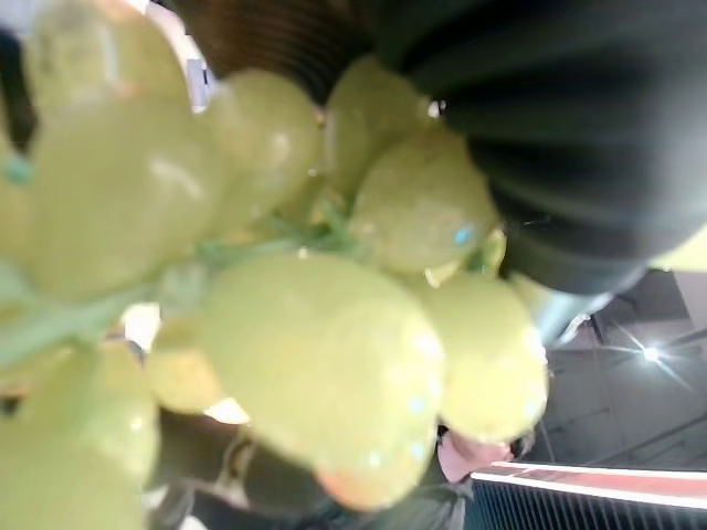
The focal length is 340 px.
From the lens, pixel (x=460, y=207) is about 6.8 centimeters away.
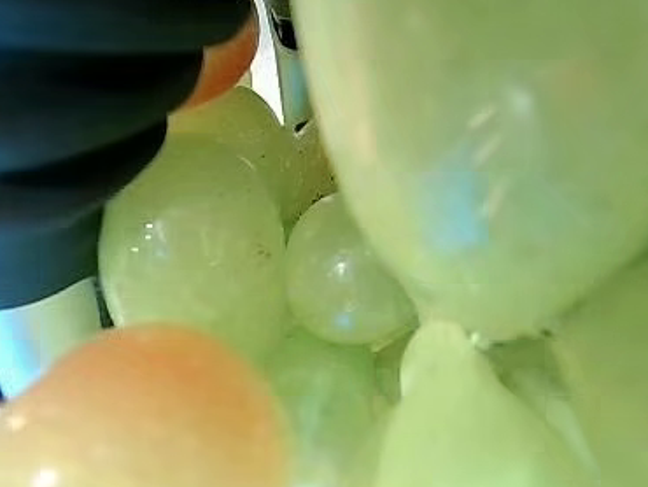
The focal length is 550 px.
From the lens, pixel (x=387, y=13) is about 7.1 centimeters away.
